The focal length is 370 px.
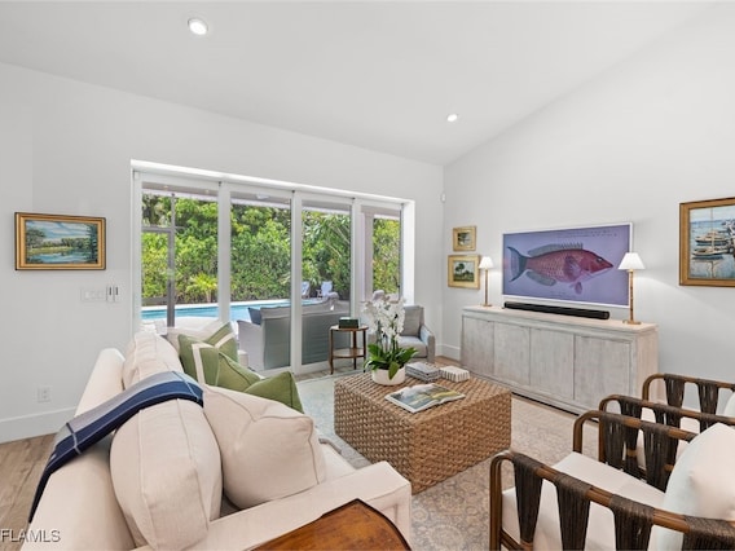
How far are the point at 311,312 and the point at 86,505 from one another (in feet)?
11.9

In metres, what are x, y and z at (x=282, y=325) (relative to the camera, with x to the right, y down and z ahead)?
(-0.98, 0.58, 4.35)

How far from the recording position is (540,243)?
398cm

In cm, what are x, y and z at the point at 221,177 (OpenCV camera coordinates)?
(-148, -100, 385)

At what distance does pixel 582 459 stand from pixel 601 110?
3363mm

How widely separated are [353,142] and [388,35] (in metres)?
1.61

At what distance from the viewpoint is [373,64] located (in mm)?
3190

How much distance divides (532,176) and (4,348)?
505cm

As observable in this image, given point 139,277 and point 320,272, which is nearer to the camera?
point 139,277

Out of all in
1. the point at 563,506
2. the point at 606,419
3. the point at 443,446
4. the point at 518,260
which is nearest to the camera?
the point at 563,506

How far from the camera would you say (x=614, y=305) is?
3374 millimetres

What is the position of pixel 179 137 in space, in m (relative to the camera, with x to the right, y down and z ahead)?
(-1.71, -1.26, 3.45)

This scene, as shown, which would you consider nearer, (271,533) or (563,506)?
(271,533)

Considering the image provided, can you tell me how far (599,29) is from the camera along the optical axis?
2.96 metres

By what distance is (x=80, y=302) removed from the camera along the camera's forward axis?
3130 millimetres

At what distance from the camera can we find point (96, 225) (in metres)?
3.14

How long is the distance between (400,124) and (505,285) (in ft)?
7.34

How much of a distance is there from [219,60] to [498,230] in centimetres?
339

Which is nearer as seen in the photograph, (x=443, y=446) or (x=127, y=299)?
(x=443, y=446)

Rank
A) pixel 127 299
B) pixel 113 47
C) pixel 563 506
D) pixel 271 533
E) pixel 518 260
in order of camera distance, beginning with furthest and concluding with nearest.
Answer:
pixel 518 260, pixel 127 299, pixel 113 47, pixel 563 506, pixel 271 533

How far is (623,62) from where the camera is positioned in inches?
131

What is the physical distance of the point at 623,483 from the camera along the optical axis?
4.83 feet

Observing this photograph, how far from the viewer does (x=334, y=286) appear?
4.69 meters
